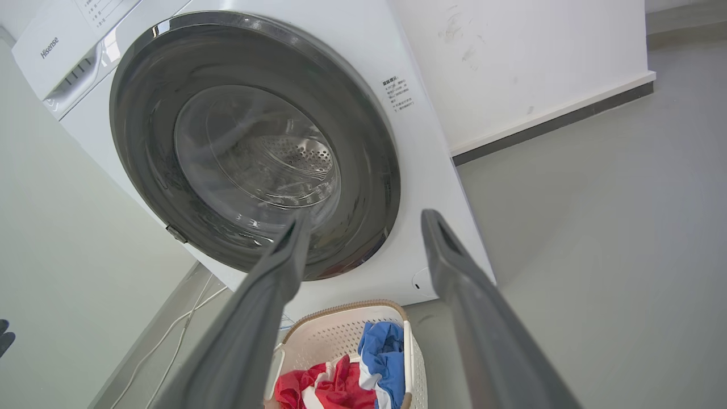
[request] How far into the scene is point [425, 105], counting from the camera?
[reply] 396 millimeters
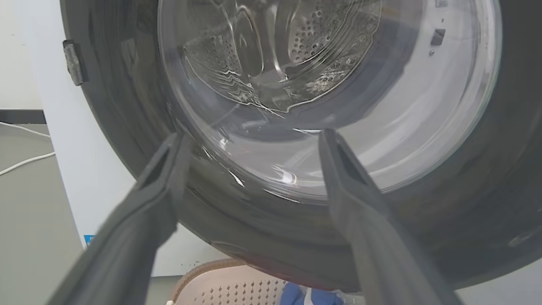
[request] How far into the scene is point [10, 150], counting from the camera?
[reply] 906 millimeters
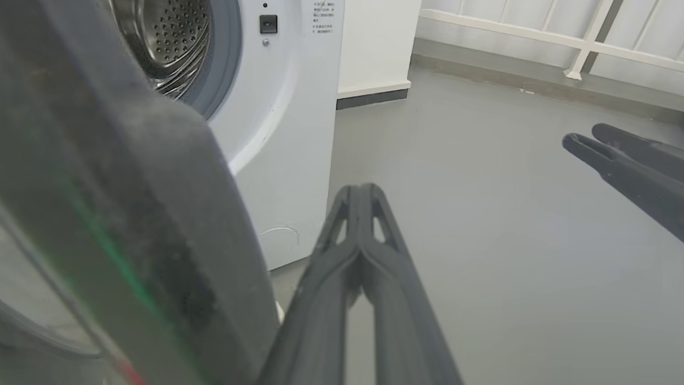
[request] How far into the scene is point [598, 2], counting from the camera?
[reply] 1466 millimeters
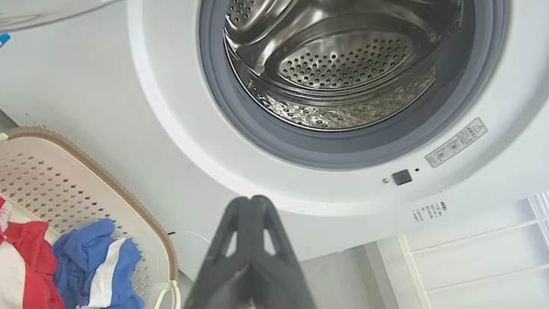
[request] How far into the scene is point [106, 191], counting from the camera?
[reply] 500 millimeters
